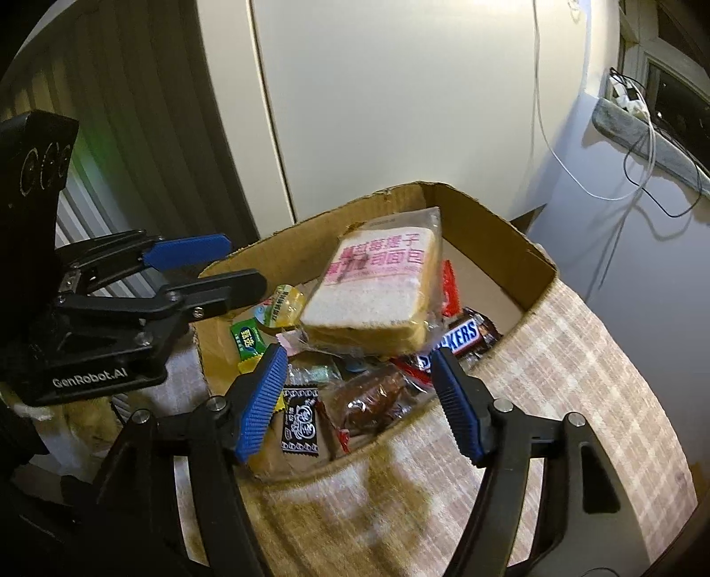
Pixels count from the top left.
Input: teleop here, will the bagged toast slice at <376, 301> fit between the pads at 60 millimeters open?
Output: nope
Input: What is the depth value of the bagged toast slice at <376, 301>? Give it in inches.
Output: 6.5 inches
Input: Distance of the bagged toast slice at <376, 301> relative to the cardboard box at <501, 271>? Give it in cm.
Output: 14.6 centimeters
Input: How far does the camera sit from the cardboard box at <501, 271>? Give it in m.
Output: 0.234 meters
